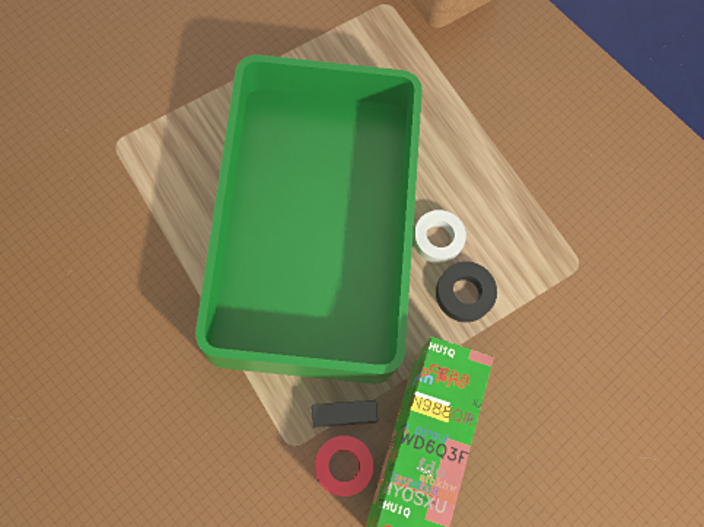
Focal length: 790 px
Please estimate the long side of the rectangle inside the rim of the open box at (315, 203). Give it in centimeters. about 32 cm
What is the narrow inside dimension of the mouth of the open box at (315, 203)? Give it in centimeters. about 19 cm
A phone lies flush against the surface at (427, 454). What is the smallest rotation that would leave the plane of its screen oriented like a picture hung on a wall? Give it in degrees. about 90 degrees
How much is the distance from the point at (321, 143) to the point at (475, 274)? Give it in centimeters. about 23 cm
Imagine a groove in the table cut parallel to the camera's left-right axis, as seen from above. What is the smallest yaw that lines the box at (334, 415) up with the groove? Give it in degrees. about 5 degrees
